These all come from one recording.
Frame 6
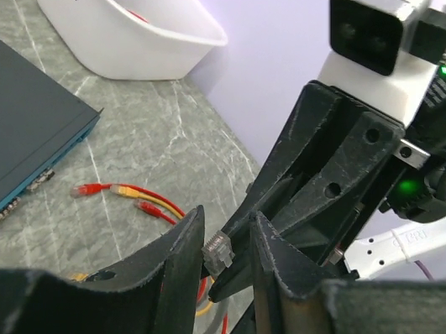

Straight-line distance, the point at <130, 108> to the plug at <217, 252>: 53 cm.
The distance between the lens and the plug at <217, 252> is 15 cm.
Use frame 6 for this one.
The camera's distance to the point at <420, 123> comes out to 21 cm.
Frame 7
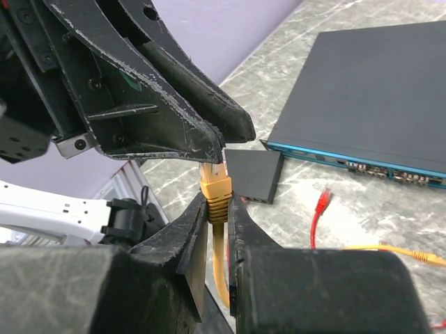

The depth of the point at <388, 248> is 38 cm.
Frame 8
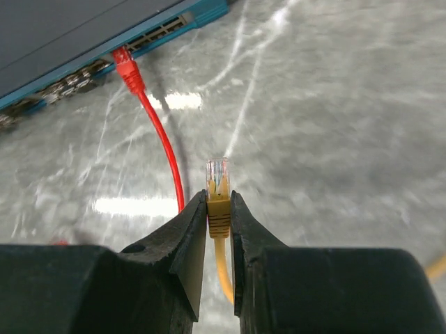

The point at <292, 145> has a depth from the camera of 22 cm.
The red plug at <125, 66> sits 19 cm from the camera.
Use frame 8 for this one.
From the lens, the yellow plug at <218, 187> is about 14 cm away.
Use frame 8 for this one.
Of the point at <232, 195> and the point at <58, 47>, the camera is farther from the point at <58, 47>.
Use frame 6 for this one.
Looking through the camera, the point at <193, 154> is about 67 cm away.
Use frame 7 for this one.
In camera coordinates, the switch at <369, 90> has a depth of 47 cm.
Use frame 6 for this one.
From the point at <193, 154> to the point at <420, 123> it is 49 cm.
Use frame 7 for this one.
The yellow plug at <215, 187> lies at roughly 13 cm from the camera.
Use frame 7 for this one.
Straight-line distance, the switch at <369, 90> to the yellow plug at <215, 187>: 44 cm.
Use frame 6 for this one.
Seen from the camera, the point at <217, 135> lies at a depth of 77 cm.
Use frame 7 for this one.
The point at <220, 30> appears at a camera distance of 72 cm.
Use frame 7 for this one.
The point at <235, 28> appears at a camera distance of 74 cm.
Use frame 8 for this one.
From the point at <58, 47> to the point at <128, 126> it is 7 cm.
